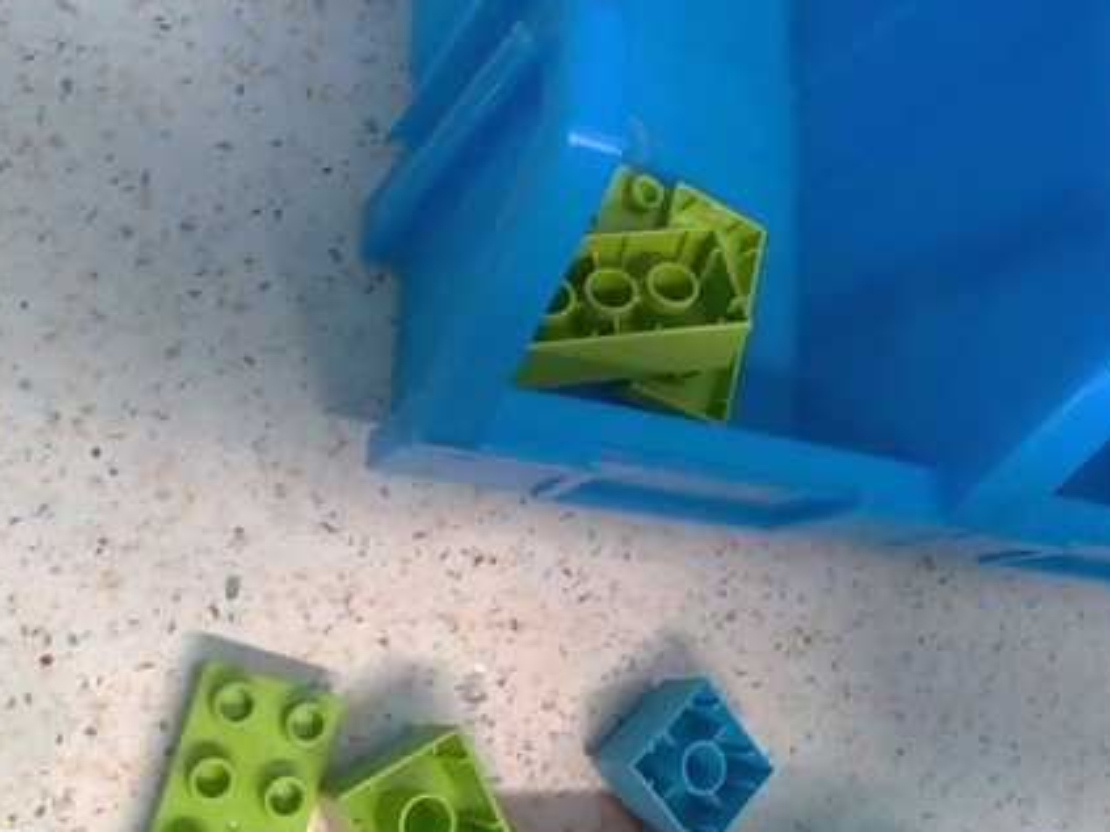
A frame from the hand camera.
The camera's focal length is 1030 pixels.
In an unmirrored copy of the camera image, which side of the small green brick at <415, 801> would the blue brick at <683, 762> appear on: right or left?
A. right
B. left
A
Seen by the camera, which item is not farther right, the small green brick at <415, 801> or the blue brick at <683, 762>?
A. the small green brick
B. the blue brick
A
